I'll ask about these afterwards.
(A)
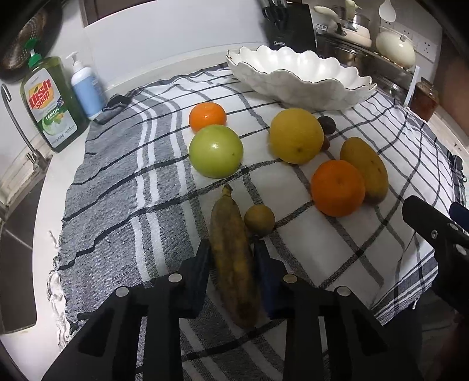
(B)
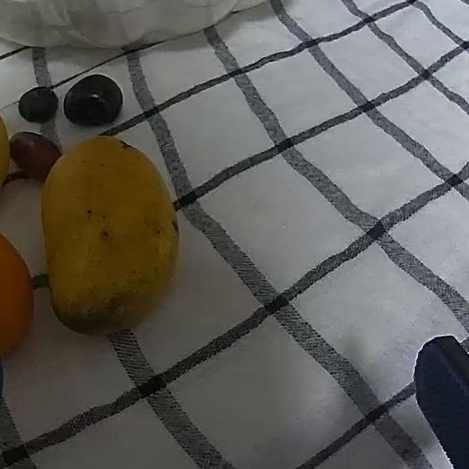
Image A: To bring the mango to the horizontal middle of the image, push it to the left.
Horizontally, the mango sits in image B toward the left.
